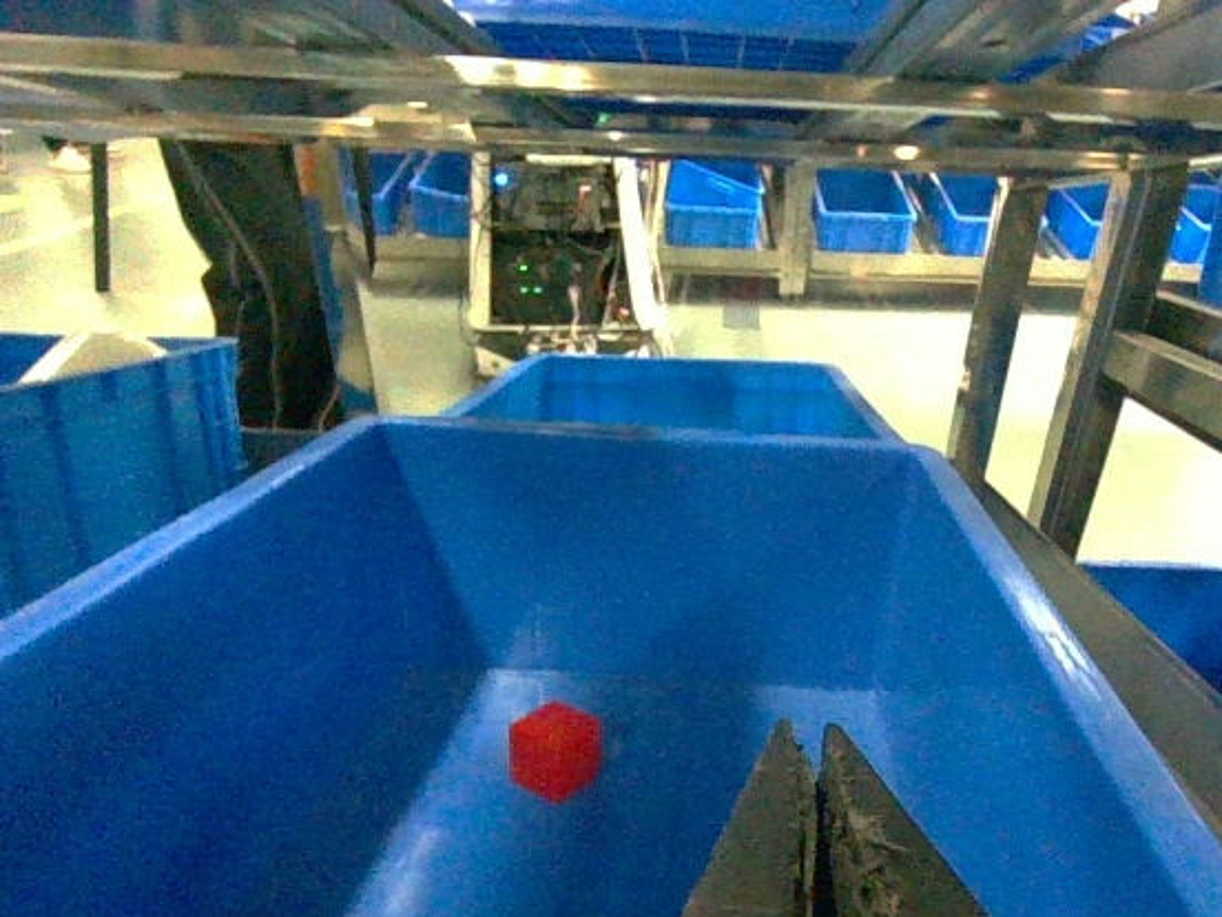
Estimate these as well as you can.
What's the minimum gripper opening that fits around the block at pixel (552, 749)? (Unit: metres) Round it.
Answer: 0.05 m
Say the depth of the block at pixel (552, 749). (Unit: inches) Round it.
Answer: 18 in
